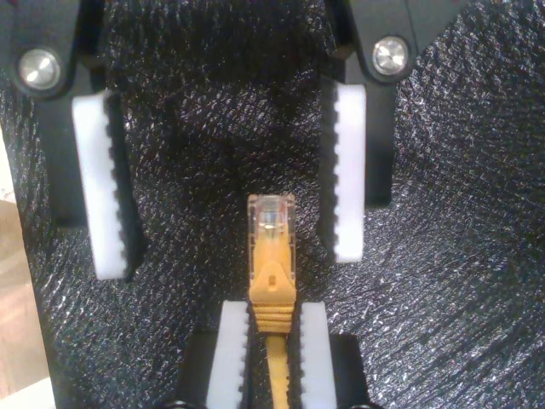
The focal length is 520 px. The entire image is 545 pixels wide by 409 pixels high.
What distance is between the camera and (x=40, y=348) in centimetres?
40.2

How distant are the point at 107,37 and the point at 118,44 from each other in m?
0.011

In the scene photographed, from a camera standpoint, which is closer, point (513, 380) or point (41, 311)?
point (513, 380)

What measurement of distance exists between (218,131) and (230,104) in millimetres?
22

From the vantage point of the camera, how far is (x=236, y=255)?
0.382m

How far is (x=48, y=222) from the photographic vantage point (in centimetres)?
39.6

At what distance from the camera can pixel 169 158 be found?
15.36 inches

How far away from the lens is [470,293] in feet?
1.211

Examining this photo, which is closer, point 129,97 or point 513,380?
point 513,380

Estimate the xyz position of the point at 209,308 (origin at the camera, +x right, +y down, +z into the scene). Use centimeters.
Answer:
(-5.0, 7.8, 38.0)

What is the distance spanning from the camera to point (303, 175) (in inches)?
15.09

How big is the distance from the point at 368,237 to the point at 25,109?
27.6 centimetres

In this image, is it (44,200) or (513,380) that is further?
(44,200)

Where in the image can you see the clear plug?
(271,217)

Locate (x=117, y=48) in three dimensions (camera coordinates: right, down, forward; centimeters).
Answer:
(-12.3, -11.7, 39.7)

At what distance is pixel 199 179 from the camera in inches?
15.27

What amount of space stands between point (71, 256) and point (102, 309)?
1.84 inches

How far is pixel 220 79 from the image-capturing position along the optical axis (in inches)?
15.40
